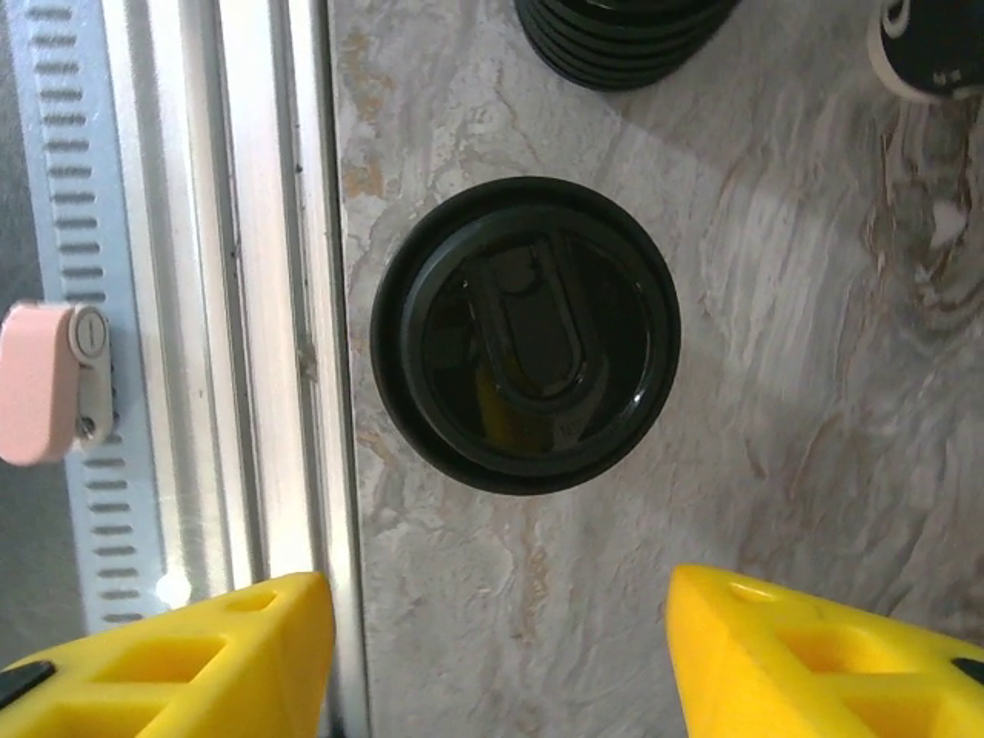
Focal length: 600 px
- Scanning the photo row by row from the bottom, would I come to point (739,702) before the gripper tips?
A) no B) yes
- B)
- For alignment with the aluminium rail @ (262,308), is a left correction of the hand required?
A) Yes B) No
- A)
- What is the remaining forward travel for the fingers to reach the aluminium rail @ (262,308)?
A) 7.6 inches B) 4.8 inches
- A)
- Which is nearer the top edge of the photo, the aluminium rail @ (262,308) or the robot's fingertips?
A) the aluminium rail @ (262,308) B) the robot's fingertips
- A)
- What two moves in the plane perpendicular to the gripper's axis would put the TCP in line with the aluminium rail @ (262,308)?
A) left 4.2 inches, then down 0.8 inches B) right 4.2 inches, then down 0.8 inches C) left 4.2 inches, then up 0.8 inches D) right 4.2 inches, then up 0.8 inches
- A)
